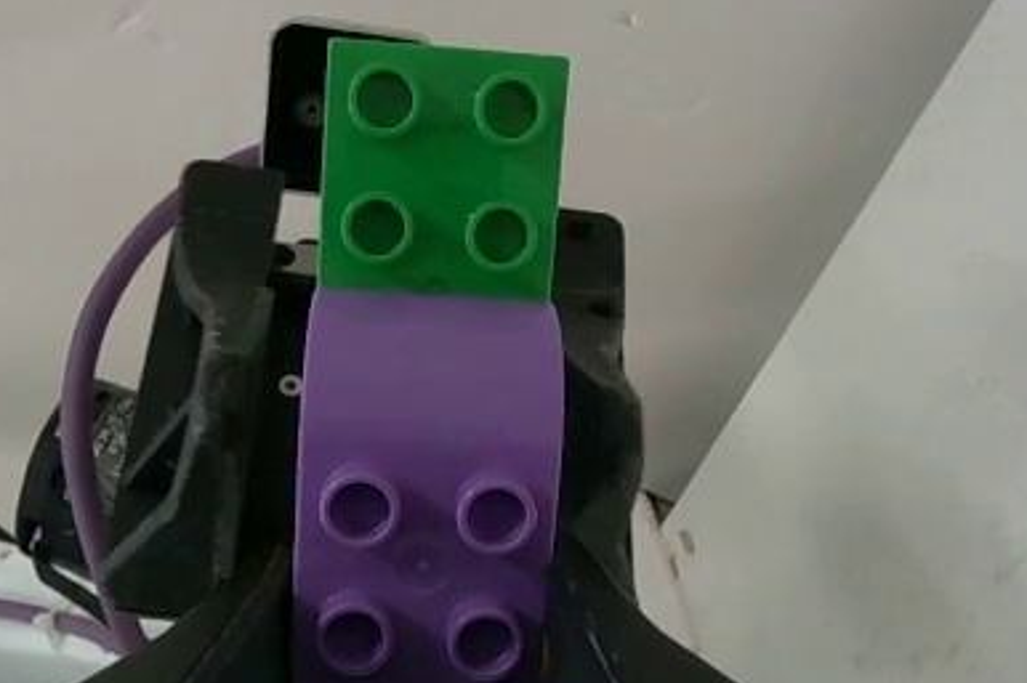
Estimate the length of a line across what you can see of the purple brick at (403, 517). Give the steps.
Physical size ≈ 3.1 cm
Endpoints: (299, 513), (554, 525)
Size in pixels = √((554 - 299)² + (525 - 513)²) = 255 px
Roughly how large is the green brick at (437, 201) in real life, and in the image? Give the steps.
Physical size ≈ 3.1 cm
Endpoints: (431, 292), (449, 48)
Size in pixels = √((449 - 431)² + (292 - 48)²) = 245 px
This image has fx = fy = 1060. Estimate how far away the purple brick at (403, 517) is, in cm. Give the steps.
Distance = focal length × physical size / size in pixels = 1060 × 3.1 / 255 = 12.9 cm
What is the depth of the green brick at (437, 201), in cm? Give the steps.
Distance = focal length × physical size / size in pixels = 1060 × 3.1 / 245 = 13.4 cm
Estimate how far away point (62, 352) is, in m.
0.680
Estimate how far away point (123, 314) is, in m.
0.680
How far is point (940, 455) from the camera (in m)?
0.446
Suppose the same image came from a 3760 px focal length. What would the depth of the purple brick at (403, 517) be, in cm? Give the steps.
Distance = focal length × physical size / size in pixels = 3760 × 3.1 / 255 = 45.7 cm
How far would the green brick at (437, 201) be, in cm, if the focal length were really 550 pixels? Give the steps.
Distance = focal length × physical size / size in pixels = 550 × 3.1 / 245 = 7.0 cm
